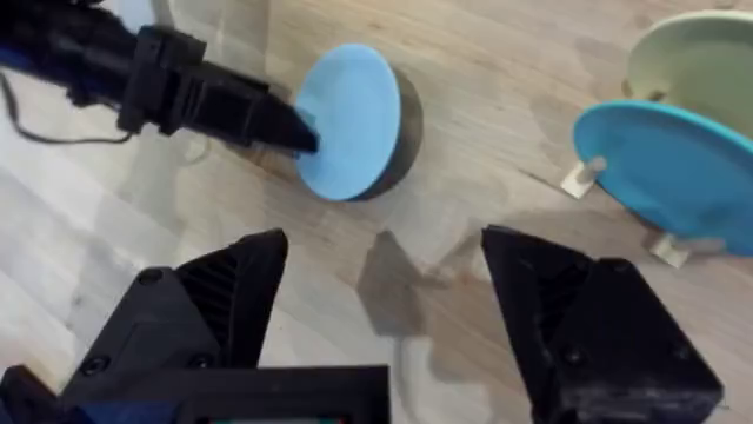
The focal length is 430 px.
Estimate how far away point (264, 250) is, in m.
0.169
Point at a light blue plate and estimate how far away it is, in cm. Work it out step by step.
Location: (348, 95)
Edge pixels: (348, 45), (348, 199)
Span in the image = 199 − 45 = 154 px
True span ≈ 11.4 cm
Depth = focal length × true span / span in the image = 430 × 11.4 / 154 = 31.8 cm
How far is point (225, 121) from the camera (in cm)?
28.1
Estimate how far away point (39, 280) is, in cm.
43.5
